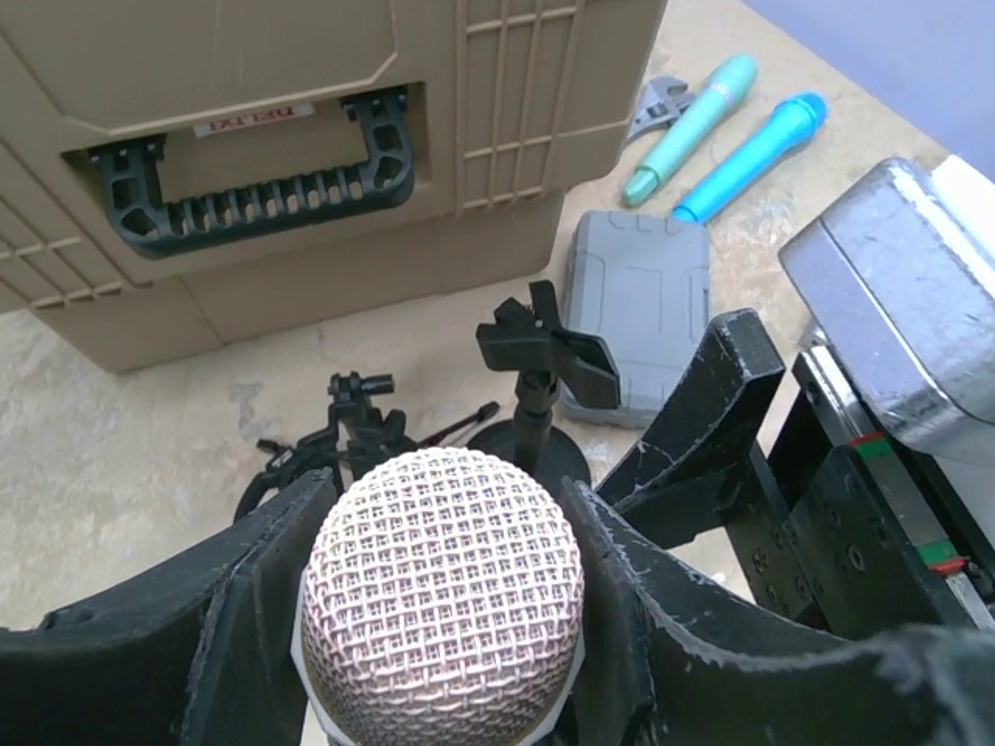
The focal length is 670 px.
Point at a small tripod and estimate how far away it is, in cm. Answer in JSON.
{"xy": [554, 356], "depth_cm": 32.8}
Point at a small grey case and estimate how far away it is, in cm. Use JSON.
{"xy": [641, 255], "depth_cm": 58.6}
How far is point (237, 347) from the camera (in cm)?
59.4
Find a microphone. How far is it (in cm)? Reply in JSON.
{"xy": [439, 606], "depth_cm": 9.8}
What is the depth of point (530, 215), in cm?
53.3
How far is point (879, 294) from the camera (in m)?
0.099
